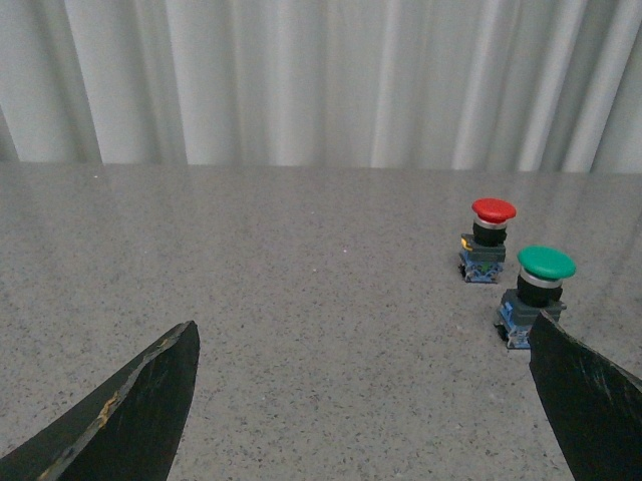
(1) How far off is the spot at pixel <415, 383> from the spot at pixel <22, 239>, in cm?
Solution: Close to 45.3 cm.
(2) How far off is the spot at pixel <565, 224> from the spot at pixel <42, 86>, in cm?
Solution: Close to 79.9 cm.
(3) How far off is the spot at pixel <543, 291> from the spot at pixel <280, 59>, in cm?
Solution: Close to 49.6 cm.
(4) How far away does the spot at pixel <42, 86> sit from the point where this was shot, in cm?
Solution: Estimated at 63.6 cm.
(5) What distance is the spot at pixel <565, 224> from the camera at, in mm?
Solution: Somewhere near 498 mm.
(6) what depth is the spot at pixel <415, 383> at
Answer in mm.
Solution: About 278 mm from the camera.
